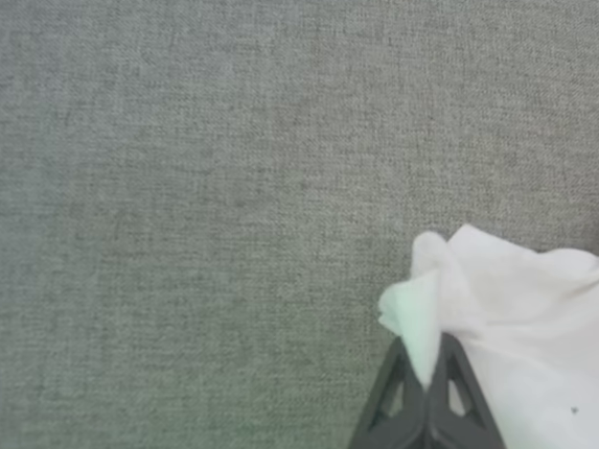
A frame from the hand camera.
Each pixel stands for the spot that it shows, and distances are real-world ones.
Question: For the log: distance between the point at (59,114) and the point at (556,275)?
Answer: approximately 14.2 cm

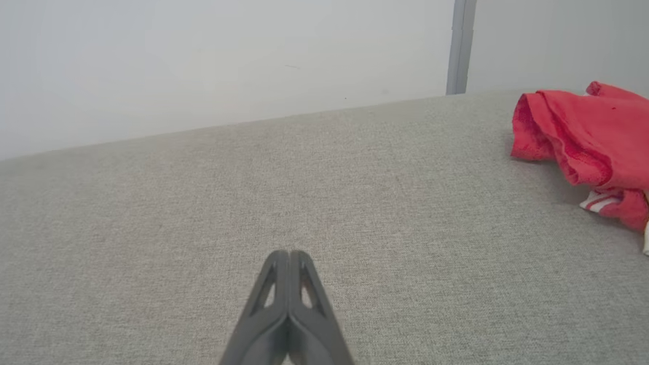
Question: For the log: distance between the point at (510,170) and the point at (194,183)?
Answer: approximately 26.0 cm

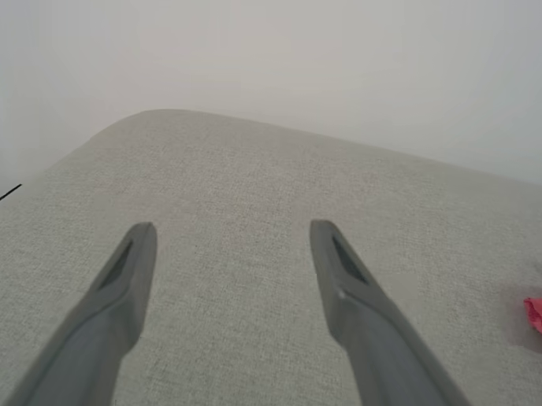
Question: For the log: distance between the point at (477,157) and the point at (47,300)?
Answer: approximately 65.6 cm

